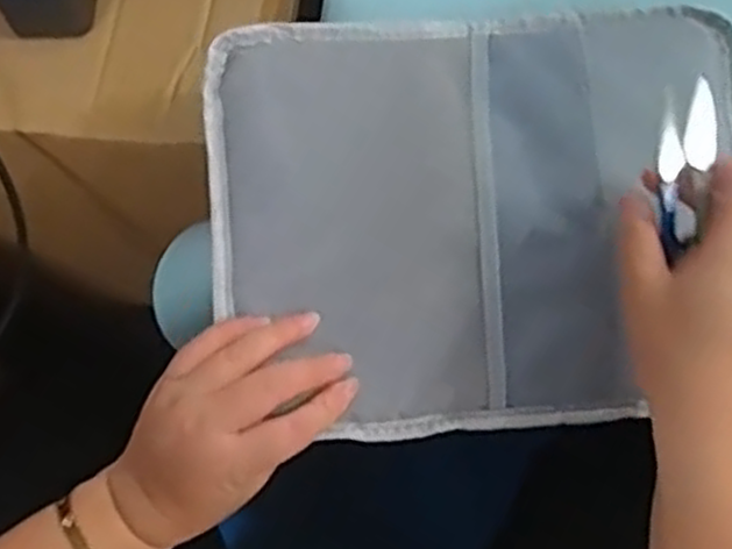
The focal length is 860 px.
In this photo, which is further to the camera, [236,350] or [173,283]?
[173,283]

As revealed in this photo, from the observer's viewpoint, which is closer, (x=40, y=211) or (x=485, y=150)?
(x=485, y=150)

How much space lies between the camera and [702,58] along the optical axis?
0.458 m

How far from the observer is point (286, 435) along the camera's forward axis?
43.3 cm

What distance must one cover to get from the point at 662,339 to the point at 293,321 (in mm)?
187

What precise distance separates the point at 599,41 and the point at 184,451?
1.001 ft

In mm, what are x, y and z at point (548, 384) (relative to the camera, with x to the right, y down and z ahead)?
(97, 58, 453)

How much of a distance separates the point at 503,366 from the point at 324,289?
0.343 feet

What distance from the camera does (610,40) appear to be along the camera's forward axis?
1.509 feet

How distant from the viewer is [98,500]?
45.3 centimetres

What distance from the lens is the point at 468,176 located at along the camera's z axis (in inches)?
18.10

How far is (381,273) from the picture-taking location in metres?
0.465

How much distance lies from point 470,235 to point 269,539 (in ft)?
2.443

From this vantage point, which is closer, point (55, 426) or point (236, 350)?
point (236, 350)

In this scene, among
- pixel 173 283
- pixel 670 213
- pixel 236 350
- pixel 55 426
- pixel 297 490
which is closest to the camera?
pixel 670 213

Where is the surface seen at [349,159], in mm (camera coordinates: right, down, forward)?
(-8, -62, 469)

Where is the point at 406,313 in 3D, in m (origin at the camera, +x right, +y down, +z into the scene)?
(0.022, 0.021, 0.463)

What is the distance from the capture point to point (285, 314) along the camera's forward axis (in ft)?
1.518

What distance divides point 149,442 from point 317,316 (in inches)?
4.19

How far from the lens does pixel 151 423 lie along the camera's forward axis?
0.449 m

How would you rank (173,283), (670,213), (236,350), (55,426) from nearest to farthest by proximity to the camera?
(670,213)
(236,350)
(173,283)
(55,426)

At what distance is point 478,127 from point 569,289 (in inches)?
3.90

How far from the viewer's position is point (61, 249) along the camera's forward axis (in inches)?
23.57
